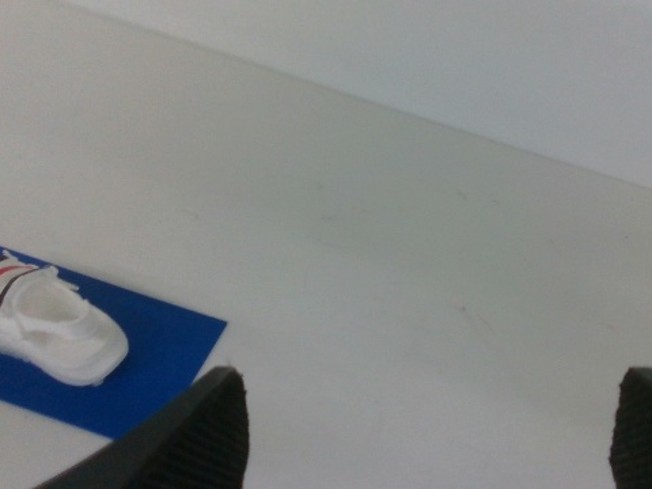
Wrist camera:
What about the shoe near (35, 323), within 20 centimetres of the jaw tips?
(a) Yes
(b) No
(b)
